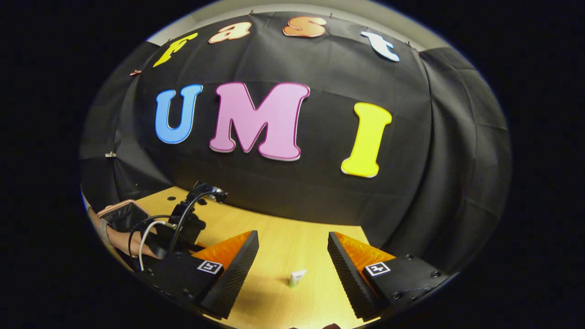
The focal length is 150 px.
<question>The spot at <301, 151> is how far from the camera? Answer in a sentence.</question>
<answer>The spot at <301, 151> lies at roughly 0.503 m from the camera.</answer>
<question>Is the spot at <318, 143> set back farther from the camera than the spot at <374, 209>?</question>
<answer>no</answer>
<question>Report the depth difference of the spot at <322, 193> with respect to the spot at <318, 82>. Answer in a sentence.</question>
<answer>The spot at <322, 193> sits deeper in the scene than the spot at <318, 82>, by 0.131 m.</answer>
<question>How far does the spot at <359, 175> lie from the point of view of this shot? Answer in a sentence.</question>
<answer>From where the picture was taken, the spot at <359, 175> is about 0.518 m away.</answer>
